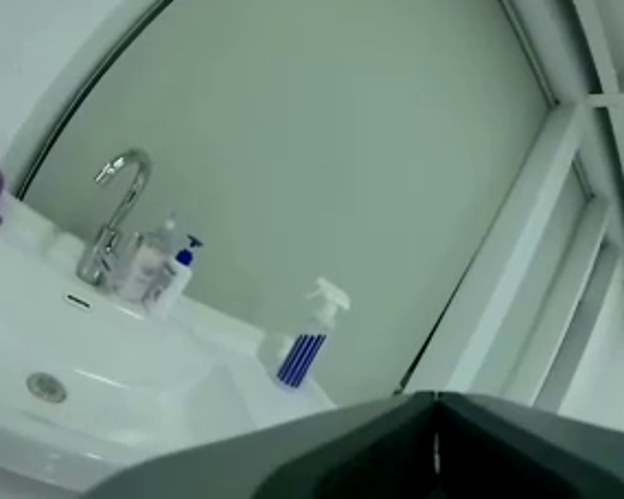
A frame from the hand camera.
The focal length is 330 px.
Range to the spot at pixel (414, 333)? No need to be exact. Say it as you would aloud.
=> Fifty-four inches
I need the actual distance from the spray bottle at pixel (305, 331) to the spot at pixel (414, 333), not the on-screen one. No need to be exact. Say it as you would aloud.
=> Thirty-three inches
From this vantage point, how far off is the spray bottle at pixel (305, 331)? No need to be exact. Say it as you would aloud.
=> Twenty-eight inches
